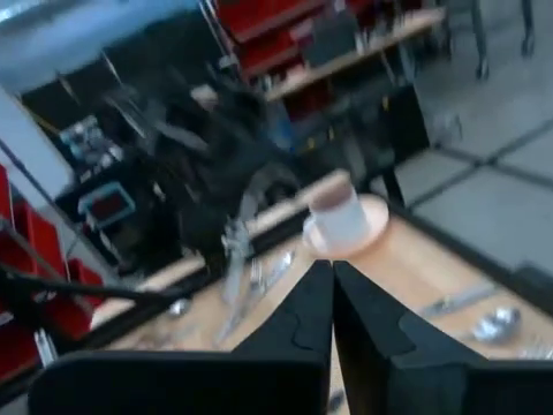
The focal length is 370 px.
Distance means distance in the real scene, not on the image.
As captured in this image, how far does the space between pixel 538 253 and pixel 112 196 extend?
2.618 metres

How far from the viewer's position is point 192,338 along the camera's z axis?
0.704 meters

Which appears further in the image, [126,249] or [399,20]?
[399,20]

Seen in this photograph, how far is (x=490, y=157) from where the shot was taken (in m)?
2.308

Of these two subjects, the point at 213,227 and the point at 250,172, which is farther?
the point at 213,227

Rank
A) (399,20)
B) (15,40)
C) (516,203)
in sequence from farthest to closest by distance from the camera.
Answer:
(15,40) > (399,20) > (516,203)

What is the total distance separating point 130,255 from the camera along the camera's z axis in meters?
2.975

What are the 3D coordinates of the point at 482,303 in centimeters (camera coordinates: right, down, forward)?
(27.4, 12.8, 48.0)

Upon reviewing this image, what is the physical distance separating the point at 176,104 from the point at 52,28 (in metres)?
4.644

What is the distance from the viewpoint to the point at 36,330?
2.483 ft

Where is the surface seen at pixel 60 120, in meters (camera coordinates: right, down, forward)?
(-2.370, -0.956, 4.200)

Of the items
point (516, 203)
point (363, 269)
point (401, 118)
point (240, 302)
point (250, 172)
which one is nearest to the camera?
point (250, 172)

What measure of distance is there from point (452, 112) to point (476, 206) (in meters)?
1.431

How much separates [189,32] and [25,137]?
211.1 centimetres

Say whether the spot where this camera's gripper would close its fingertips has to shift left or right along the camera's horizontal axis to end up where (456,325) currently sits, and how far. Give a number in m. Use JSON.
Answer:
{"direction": "right", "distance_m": 0.219}

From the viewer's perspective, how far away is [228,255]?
839 mm

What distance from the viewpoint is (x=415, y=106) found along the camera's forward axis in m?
2.663

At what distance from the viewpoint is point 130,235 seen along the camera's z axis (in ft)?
9.648

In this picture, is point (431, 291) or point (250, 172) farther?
point (431, 291)

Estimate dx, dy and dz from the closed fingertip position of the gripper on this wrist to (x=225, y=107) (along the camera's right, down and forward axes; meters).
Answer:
(-0.071, -0.127, 0.300)

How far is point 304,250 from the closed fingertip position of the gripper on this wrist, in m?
0.681

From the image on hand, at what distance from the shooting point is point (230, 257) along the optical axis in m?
0.833

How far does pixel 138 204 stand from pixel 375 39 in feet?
7.719

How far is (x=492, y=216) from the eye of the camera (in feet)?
6.144

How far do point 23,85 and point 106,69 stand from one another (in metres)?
0.938

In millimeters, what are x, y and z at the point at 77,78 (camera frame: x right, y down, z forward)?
(-2135, -1383, 4106)

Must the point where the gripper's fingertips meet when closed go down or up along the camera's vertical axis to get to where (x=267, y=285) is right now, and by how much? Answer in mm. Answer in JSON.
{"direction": "down", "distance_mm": 135}
